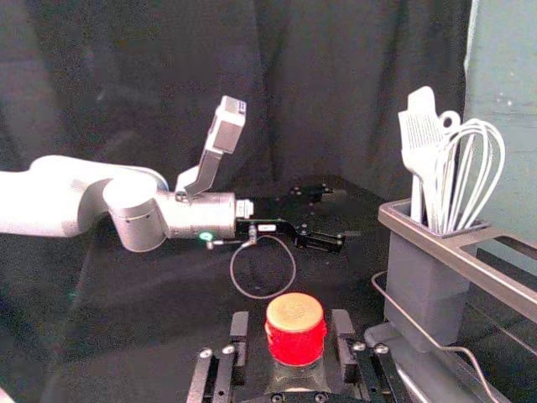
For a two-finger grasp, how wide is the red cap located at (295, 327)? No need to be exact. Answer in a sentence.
The breadth of the red cap located at (295, 327) is about 0.03 metres.
